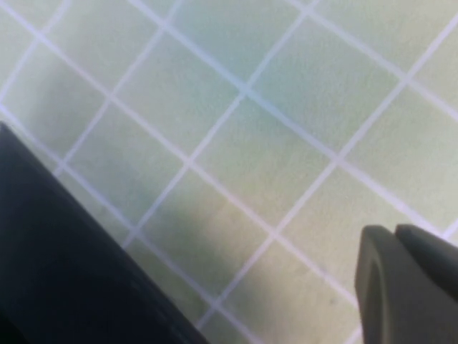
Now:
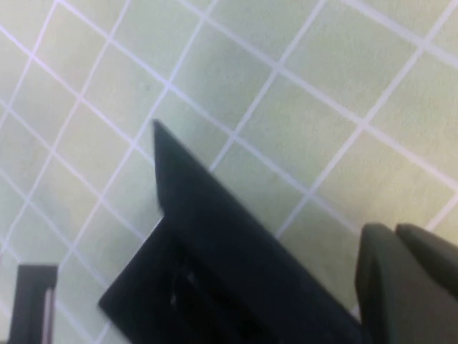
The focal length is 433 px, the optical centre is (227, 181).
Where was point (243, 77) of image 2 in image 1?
[75, 103]
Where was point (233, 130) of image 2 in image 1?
[62, 159]
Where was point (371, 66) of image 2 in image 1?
[197, 106]
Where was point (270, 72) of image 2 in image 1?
[102, 101]
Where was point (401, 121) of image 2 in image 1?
[223, 162]
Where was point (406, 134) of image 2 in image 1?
[227, 175]
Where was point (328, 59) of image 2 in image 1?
[159, 94]
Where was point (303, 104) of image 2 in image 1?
[133, 138]
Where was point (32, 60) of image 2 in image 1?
out of view
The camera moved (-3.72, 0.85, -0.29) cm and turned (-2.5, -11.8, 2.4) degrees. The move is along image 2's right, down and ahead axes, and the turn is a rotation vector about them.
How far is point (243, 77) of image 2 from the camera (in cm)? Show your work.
In image 1: (75, 103)
Lens distortion: small
Without the rotation = (75, 103) rotated by (2.5, 11.8, -2.4) degrees = (165, 92)
Shift in x = 165 - 243 = -78 px
Pixels from centre = 165 - 227 = -62 px
Depth = (focal length · move right - pixels from centre · move ahead) / shift = (433 · (-3.72) - (-62) · (-0.29)) / (-78) = (-1610.76 - 17.98) / (-78) = -1628.74 / (-78) = 20.9 cm
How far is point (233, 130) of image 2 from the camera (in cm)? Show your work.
In image 1: (62, 159)
Lens distortion: small
Without the rotation = (62, 159) rotated by (2.5, 11.8, -2.4) degrees = (157, 146)
Shift in x = 157 - 233 = -76 px
Pixels from centre = 157 - 227 = -70 px
Depth = (focal length · move right - pixels from centre · move ahead) / shift = (433 · (-3.72) - (-70) · (-0.29)) / (-76) = (-1610.76 - 20.3) / (-76) = -1631.06 / (-76) = 21.5 cm
